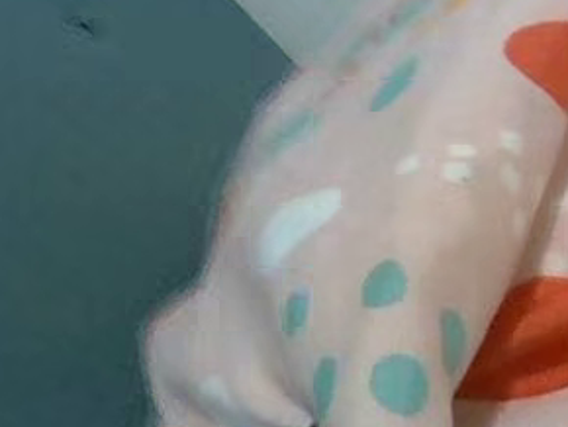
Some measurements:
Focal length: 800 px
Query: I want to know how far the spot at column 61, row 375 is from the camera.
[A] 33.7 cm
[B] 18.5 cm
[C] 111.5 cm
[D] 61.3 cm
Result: A
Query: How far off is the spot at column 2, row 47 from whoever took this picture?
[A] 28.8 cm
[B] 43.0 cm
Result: B
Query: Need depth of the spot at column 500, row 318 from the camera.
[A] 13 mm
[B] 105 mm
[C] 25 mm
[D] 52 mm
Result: B
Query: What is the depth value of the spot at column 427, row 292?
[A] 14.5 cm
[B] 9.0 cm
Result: B
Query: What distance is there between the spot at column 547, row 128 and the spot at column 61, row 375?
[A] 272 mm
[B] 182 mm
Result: A
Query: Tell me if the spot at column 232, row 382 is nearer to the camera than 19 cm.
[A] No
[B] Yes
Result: B
